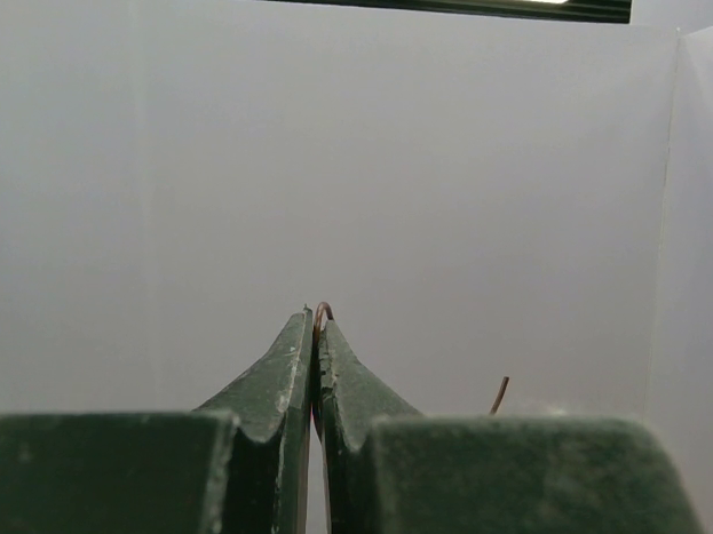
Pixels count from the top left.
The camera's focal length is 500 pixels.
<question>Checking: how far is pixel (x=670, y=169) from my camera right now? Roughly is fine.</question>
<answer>0.81 metres</answer>
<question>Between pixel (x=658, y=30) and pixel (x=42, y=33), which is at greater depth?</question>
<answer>pixel (x=658, y=30)</answer>
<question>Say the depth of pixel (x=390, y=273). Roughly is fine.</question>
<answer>0.71 metres</answer>
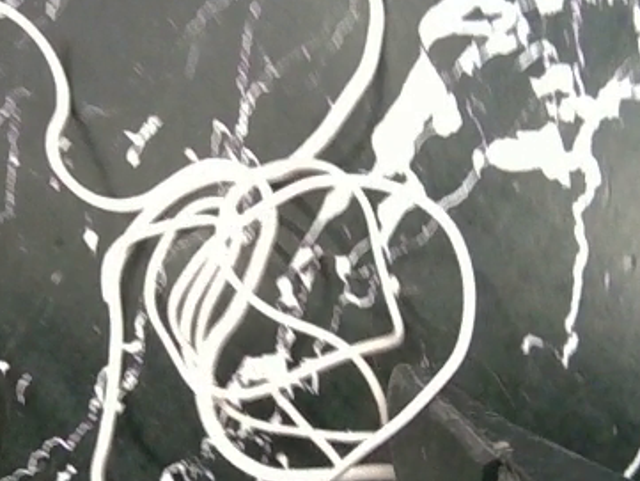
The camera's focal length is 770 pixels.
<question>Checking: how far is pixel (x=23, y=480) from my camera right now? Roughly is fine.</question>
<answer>0.23 metres</answer>
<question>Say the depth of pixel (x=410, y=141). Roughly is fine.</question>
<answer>0.20 metres</answer>
